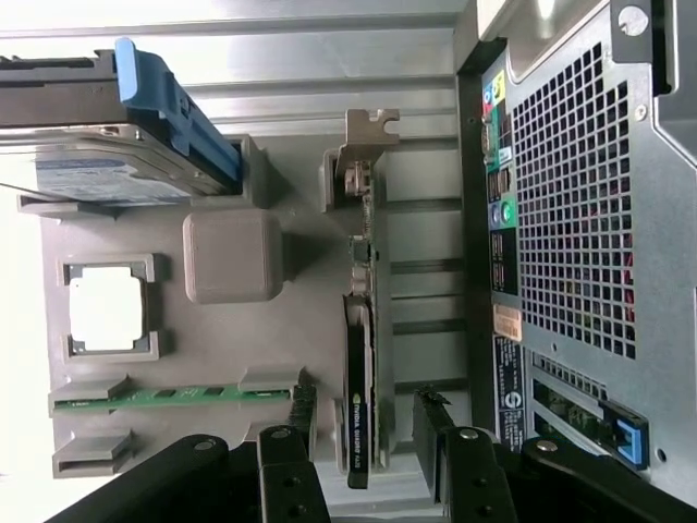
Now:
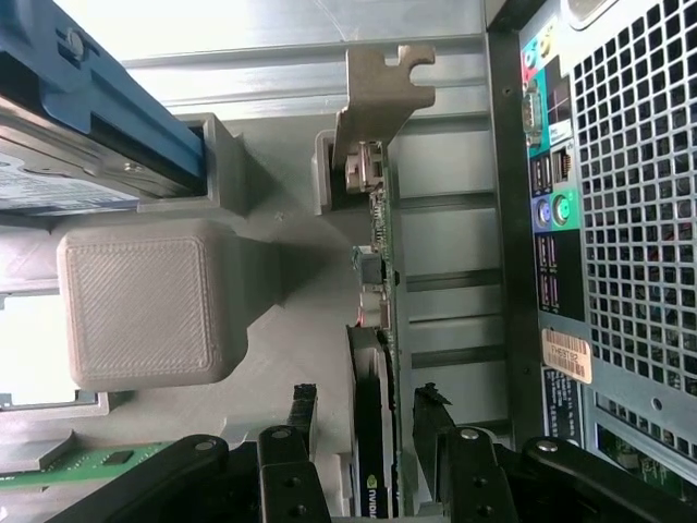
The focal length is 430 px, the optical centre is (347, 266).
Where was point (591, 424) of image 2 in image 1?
[529, 379]
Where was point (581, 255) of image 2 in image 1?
[516, 246]
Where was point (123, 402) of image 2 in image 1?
[169, 352]
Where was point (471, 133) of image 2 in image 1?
[444, 151]
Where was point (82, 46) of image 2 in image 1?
[188, 104]
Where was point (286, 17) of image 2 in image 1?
[303, 57]
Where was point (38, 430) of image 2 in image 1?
[101, 373]
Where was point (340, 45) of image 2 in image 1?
[344, 79]
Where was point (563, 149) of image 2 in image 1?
[507, 168]
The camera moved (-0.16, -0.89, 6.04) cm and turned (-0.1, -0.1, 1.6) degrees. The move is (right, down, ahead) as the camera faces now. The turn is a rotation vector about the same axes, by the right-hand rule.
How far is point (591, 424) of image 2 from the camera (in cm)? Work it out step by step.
Same point in image 1: (529, 379)
Lens distortion: small
Without the rotation = (529, 379) rotated by (0.1, 0.1, -1.6) degrees = (533, 373)
Disparity in x = 533 - 591 = -58 px
Pixels from centre = 533 - 347 = 186 px
Depth = (focal length × move right - pixels from centre × move ahead) / disparity = (430 × (-0.16) - 186 × 6.04) / (-58) = (-68.8 - 1123.44) / (-58) = -1192.24 / (-58) = 20.6 cm
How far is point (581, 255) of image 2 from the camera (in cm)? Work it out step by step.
Same point in image 1: (516, 246)
Lens distortion: small
Without the rotation = (516, 246) rotated by (0.1, 0.1, -1.6) degrees = (516, 241)
Disparity in x = 516 - 581 = -65 px
Pixels from centre = 516 - 347 = 169 px
Depth = (focal length × move right - pixels from centre × move ahead) / disparity = (430 × (-0.16) - 169 × 6.04) / (-65) = (-68.8 - 1020.76) / (-65) = -1089.56 / (-65) = 16.8 cm
